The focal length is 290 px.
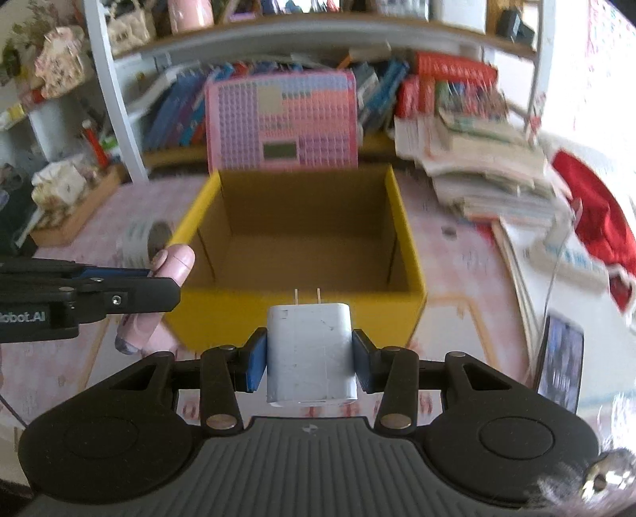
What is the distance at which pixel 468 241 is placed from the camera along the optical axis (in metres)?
0.435

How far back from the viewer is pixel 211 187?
0.368 m

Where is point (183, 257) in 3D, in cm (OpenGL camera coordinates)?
(-7.2, 0.5, -16.5)

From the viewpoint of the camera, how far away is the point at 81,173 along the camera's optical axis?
568mm

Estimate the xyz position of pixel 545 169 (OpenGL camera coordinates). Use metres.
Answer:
(0.457, 0.183, -0.411)

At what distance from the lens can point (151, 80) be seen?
0.643m

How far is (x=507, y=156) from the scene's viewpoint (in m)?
0.422

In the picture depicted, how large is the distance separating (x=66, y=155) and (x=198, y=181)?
45.5 centimetres

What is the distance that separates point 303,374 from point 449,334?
264mm

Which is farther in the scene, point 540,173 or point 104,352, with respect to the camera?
point 540,173

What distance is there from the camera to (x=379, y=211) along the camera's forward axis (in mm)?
410

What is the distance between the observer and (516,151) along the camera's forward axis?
16.34 inches

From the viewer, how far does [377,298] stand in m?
0.222

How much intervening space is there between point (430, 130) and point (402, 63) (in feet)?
0.584

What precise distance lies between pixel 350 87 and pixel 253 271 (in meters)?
0.422

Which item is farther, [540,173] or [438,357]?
[540,173]

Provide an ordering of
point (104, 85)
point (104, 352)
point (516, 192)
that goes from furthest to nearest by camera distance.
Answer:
1. point (104, 85)
2. point (516, 192)
3. point (104, 352)

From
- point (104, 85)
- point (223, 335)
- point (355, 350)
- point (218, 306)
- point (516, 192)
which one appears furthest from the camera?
point (104, 85)

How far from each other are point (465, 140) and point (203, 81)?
0.568 meters

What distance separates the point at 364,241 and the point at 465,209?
0.190m

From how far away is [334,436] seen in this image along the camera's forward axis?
0.168 ft

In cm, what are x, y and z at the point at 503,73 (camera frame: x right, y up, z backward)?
(58.0, 56.2, -59.2)

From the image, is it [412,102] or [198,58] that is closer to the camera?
[412,102]
